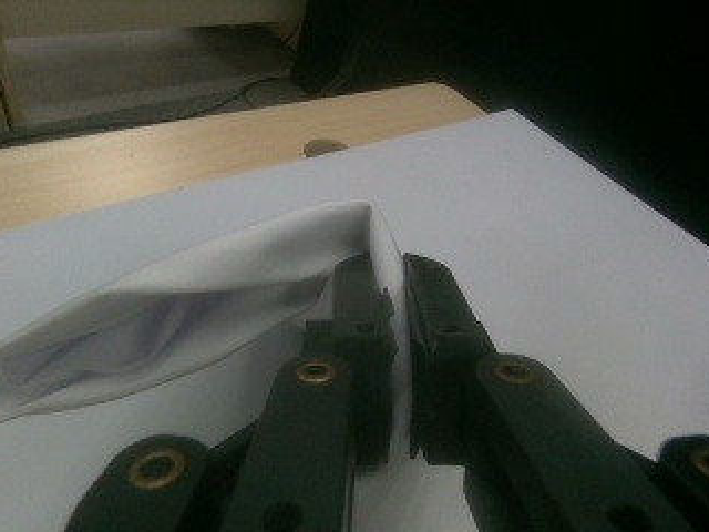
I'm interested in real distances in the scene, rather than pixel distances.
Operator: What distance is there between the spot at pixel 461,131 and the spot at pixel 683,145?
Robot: 61.8 cm
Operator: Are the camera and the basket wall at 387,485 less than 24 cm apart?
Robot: I can't spot any basket wall.
